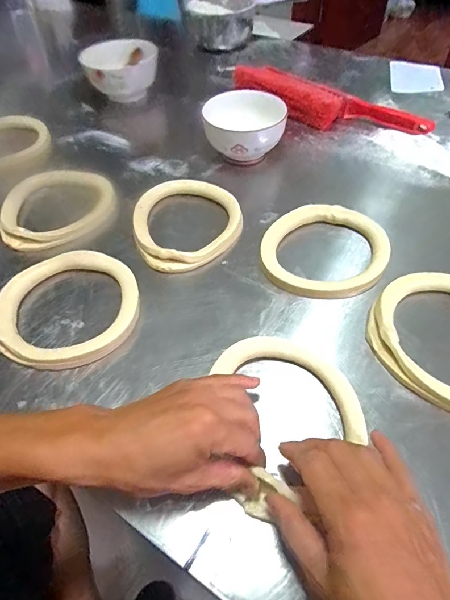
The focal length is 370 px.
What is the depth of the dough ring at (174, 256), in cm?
51.7
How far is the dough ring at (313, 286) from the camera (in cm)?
47.7
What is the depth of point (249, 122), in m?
0.568
